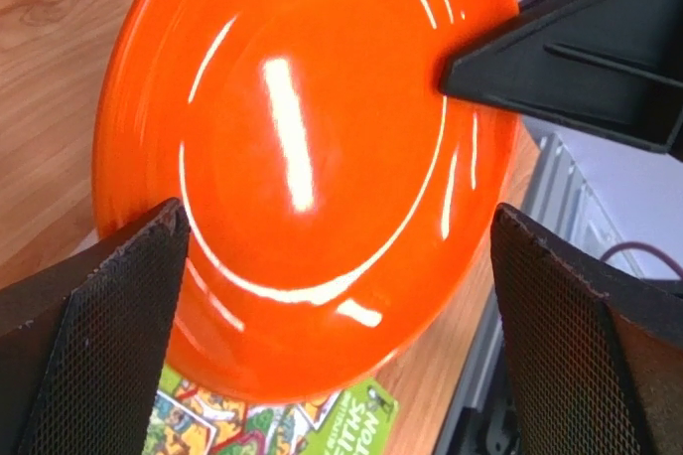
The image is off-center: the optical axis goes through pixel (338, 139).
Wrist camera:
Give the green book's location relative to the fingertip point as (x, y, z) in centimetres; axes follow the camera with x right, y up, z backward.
-5.0, -11.9, -14.1

